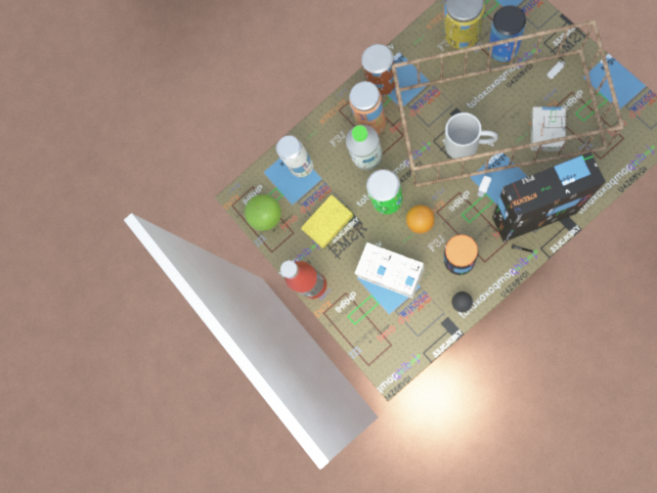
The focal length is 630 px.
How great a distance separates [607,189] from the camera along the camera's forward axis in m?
1.28

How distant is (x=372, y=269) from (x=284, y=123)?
117.4cm

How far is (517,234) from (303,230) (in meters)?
0.45

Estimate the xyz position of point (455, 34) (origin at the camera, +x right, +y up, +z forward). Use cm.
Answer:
(27.2, 45.4, 133.9)

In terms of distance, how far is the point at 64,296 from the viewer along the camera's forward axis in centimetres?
231.4

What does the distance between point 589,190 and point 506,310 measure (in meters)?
1.02

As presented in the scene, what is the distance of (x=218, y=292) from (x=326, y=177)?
0.35 m

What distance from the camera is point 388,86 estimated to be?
53.70 inches

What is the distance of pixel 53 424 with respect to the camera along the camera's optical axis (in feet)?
7.32

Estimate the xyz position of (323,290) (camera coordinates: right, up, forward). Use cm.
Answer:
(-1.1, -9.2, 132.1)

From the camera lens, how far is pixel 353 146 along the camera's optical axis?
127.8 cm

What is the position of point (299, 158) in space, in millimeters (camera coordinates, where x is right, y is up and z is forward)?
(-60, 181, 1297)

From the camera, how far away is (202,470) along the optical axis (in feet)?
6.92

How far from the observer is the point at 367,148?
1275 mm

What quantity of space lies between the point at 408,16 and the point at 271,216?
130.3 cm

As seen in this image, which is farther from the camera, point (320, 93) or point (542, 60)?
point (320, 93)

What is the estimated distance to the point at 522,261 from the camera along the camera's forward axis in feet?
4.22

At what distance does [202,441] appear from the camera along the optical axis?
83.77 inches

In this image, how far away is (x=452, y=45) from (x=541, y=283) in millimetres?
957
